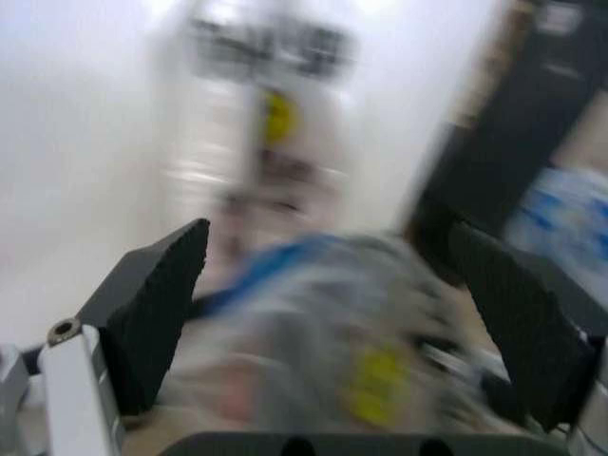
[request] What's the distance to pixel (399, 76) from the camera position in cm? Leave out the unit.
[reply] 58.9
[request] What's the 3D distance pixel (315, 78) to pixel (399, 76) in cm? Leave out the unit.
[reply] 24.3
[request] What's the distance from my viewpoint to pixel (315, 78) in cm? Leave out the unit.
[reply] 42.4
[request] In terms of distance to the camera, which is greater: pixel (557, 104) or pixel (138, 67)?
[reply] pixel (557, 104)
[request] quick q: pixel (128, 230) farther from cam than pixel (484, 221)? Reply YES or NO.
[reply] NO
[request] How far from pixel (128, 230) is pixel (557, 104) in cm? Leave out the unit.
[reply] 84.6
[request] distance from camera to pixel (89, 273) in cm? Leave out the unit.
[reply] 46.1
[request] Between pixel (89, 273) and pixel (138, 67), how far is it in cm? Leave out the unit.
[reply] 25.5
